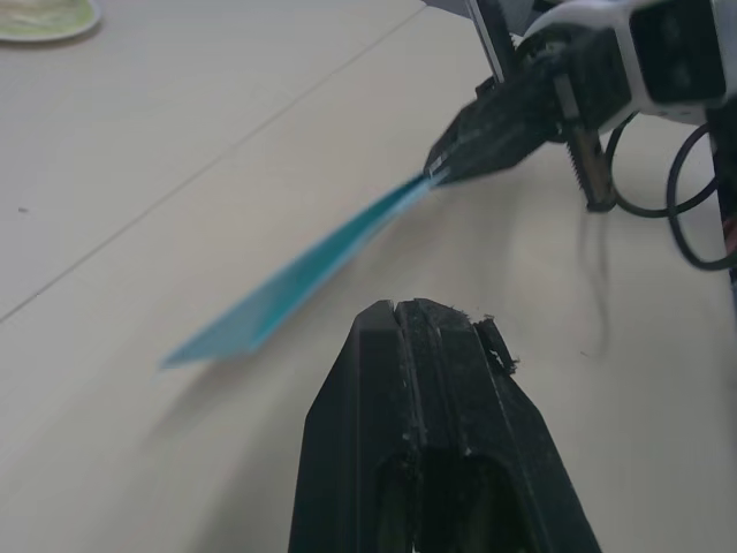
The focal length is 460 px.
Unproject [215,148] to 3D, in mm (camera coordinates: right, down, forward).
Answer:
(-115, -96, 340)

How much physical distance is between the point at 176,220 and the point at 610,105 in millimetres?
250

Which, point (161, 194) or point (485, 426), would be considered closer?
point (485, 426)

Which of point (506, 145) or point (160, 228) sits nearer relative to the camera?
point (506, 145)

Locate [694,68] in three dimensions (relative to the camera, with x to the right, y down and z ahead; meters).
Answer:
(0.121, -0.077, 0.166)

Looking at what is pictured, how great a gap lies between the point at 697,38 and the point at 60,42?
1.584 feet

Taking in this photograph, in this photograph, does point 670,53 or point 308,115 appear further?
point 308,115

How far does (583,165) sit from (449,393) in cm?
16.3

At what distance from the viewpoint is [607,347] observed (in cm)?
27.9

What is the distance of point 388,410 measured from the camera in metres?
0.061

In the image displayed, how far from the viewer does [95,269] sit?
0.260 m

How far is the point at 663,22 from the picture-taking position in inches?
6.48

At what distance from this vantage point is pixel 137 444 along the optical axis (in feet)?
0.667

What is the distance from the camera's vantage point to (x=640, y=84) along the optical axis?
179mm

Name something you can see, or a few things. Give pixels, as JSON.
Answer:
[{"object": "paper", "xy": [298, 282]}]

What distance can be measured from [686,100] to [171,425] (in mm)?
259

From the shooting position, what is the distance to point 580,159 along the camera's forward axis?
0.190m

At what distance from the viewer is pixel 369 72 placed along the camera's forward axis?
0.457m
